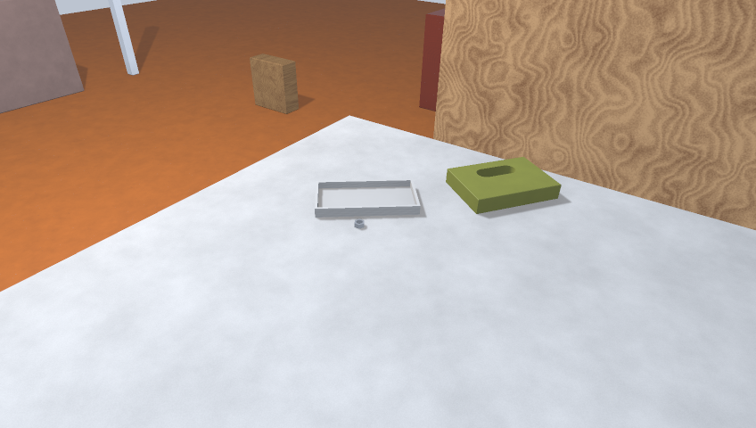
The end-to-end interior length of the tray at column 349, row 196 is 10.4 cm.
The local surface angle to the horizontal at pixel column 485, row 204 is 90°.
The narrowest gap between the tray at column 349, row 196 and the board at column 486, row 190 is 4.3 cm.
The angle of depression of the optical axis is 33°.
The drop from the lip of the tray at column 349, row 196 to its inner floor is 0.8 cm.
